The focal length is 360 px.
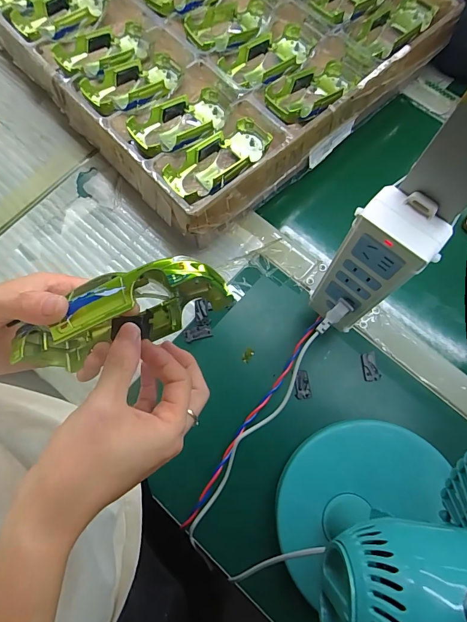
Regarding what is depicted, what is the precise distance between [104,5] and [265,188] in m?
0.359

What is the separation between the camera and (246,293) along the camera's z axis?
0.465m

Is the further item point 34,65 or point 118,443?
point 34,65

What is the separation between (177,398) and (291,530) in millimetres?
245

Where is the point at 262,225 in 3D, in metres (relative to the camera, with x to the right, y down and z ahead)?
(0.041, -0.119, 0.508)

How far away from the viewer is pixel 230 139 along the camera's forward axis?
0.445m

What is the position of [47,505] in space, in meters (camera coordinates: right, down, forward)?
(-0.087, 0.091, 0.170)

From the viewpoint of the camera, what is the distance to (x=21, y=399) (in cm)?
31.5

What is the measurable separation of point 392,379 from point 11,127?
2.100ft

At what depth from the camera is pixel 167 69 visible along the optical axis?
49.1cm

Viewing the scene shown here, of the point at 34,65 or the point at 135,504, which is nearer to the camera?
the point at 135,504

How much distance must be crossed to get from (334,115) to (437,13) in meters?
0.224

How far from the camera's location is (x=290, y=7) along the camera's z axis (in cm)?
48.1

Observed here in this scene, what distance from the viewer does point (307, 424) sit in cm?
42.4

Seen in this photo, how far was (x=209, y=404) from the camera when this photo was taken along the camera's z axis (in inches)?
16.74

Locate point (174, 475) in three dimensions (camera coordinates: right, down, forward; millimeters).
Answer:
(-66, 185, 409)

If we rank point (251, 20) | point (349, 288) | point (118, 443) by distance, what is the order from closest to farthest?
point (118, 443)
point (349, 288)
point (251, 20)

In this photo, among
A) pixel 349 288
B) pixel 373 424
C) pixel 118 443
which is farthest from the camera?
pixel 373 424

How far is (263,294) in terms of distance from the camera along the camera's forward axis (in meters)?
0.463

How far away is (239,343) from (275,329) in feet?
0.157

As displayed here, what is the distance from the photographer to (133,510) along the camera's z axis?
1.119 feet

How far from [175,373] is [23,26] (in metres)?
0.566

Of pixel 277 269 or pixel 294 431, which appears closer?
pixel 294 431
